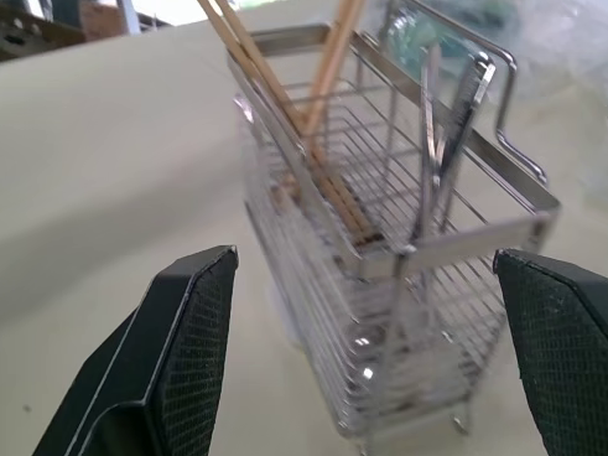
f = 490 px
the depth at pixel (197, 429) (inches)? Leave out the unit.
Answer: 2.8
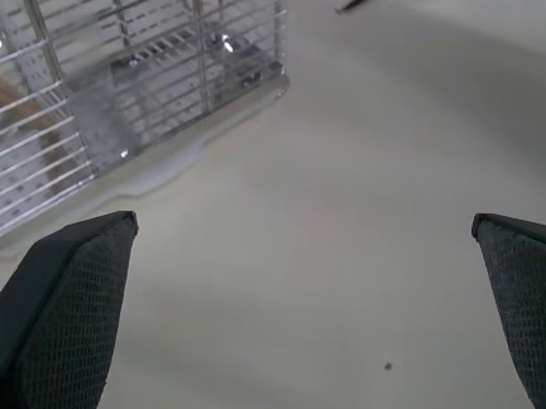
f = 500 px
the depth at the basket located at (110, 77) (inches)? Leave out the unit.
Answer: 12.1
